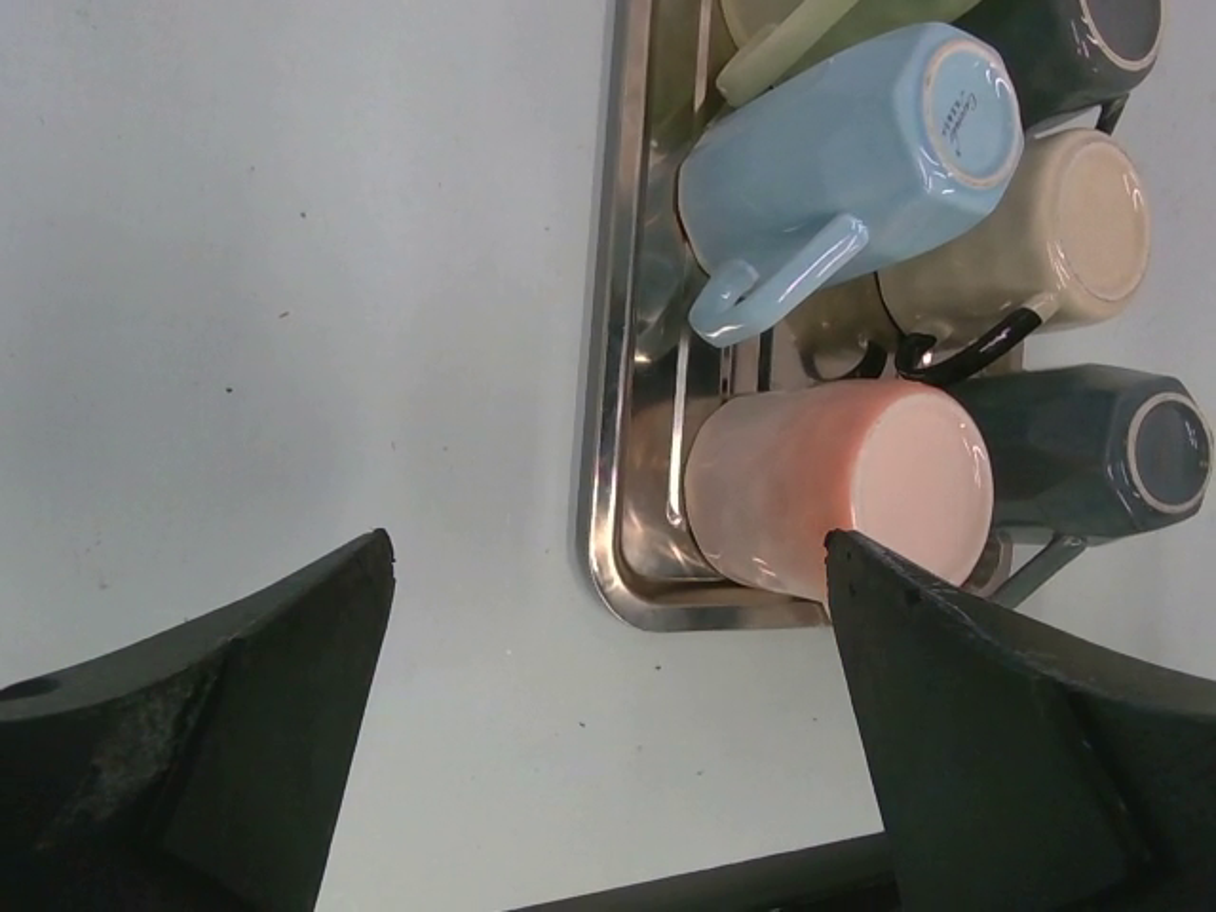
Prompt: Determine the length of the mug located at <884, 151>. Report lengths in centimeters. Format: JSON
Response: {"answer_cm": 12.5}

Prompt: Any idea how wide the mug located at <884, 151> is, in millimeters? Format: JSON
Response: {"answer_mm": 74}

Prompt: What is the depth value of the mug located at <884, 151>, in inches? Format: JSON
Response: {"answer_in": 9.1}

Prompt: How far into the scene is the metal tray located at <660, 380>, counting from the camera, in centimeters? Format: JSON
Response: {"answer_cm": 31.1}

